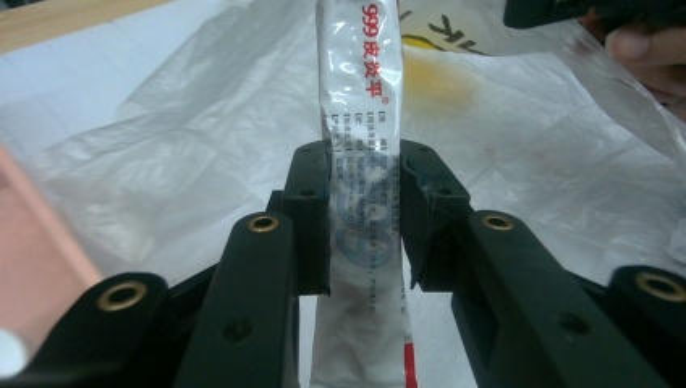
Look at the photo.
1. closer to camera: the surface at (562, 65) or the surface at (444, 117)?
surface at (444, 117)
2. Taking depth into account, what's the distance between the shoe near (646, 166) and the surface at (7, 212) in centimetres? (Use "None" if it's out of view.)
None
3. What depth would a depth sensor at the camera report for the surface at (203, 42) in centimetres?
33
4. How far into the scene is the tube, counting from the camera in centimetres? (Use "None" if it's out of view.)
9
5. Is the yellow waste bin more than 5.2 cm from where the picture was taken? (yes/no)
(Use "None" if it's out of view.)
None
